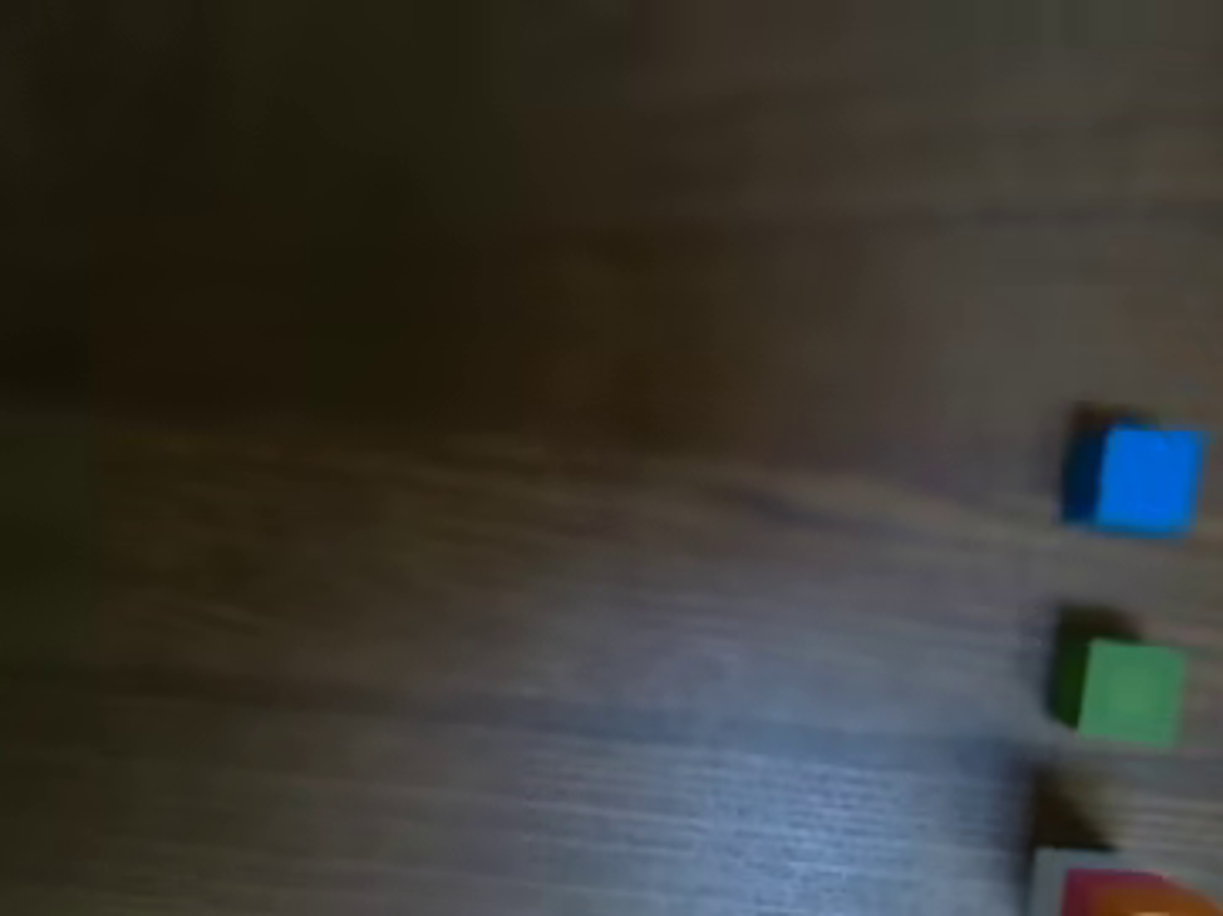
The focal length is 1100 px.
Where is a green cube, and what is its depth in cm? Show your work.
Pixel: (1123, 678)
Opposite edges: (1058, 682), (1181, 700)
Size in the image = sqrt((1181 - 1058)^2 + (700 - 682)^2) = 124 px
Real size ≈ 3.2 cm
Depth = focal length * real size / size in the image = 1100 * 3.2 / 124 = 28.4 cm
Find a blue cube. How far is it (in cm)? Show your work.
Pixel: (1130, 466)
Opposite edges: (1068, 471), (1199, 487)
Size in the image = sqrt((1199 - 1068)^2 + (487 - 471)^2) = 132 px
Real size ≈ 3.4 cm
Depth = focal length * real size / size in the image = 1100 * 3.4 / 132 = 28.3 cm
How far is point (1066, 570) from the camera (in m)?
0.315
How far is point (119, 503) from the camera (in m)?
0.305
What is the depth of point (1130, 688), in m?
0.291
